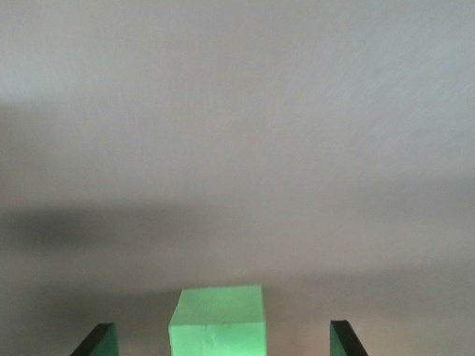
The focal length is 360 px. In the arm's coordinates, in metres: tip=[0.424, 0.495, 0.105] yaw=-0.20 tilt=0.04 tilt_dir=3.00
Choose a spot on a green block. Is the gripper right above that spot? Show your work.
Green block: pixel (216, 329)
Spot straight below the gripper: (239, 258)
Offset right in the picture ~ -0.010 m
Offset up in the picture ~ -0.023 m
Picture right, in the arm's axes = (cos(yaw), sin(yaw)) = (cos(-0.20), sin(-0.20)) = (0.980, -0.199)
Picture up, in the arm's axes = (-sin(yaw), cos(yaw)) = (0.199, 0.980)
Move = offset right * picture right + offset up * picture up = -0.010 * (0.980, -0.199) + (-0.023) * (0.199, 0.980) = (-0.014, -0.021) m
New position = tip + move = (0.424, 0.495) + (-0.014, -0.021) = (0.410, 0.474) m
Length of the move = sqrt((-0.014)**2 + (-0.021)**2) = 0.025 m
Lined up (within 0.02 m)? 0.025 >= 0.02, so no
